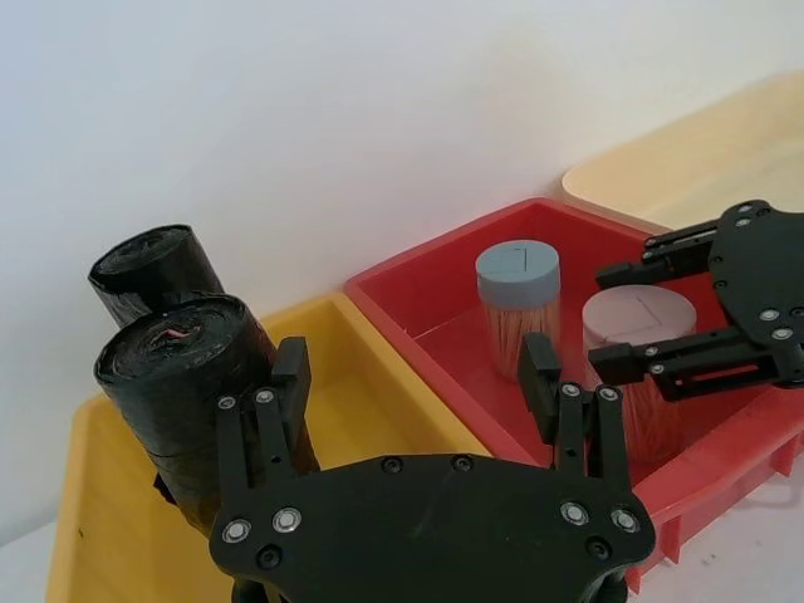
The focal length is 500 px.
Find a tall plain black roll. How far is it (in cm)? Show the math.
Location: (148, 273)
Endpoints: (97, 291), (205, 254)
Span in pixels = sqrt((205 - 97)^2 + (291 - 254)^2) = 114 px
Physical span: about 5.0 cm
Depth = focal length * physical span / span in pixels = 500 * 5.0 / 114 = 21.9 cm
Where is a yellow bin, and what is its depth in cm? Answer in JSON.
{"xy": [127, 549], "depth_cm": 26.0}
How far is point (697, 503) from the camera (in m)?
0.18
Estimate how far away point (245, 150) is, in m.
0.30
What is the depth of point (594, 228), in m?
0.36
